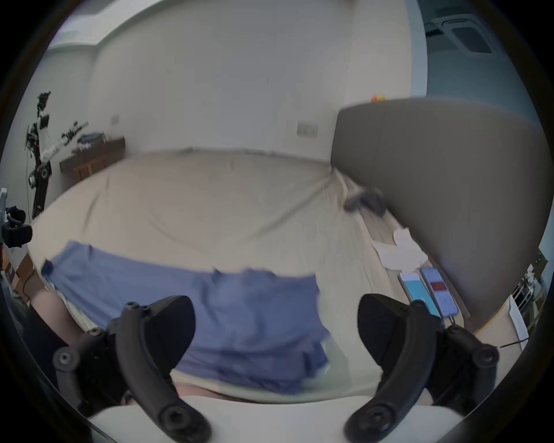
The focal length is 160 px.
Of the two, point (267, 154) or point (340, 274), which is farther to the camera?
point (267, 154)

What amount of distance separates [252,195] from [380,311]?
0.543 m

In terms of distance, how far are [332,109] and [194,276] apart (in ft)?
4.936

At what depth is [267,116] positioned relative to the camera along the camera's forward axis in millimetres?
1195

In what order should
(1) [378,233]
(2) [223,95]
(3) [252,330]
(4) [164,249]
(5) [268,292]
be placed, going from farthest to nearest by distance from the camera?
(2) [223,95]
(1) [378,233]
(4) [164,249]
(5) [268,292]
(3) [252,330]

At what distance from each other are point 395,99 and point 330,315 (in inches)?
32.49

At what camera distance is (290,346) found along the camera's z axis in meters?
0.177

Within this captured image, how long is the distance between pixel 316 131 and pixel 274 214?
3.724 feet

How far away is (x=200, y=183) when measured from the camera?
24.81 inches

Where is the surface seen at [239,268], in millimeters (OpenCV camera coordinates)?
(-71, 88, 296)

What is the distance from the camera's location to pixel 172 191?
1.798 ft

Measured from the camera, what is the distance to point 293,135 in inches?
50.49

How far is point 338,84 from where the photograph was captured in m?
1.001

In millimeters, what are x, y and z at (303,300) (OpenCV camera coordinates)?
(42, 126, 239)

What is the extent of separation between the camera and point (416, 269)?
12.53 inches

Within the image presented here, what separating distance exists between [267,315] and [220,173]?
0.714m

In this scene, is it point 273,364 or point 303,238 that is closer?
point 273,364

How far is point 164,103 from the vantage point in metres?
1.040

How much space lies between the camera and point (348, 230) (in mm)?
446

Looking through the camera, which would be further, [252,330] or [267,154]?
[267,154]

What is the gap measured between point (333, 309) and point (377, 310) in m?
0.202

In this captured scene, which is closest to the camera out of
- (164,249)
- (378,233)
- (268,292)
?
(268,292)

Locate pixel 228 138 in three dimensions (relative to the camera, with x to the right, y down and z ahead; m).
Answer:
(-0.426, -0.736, 1.293)
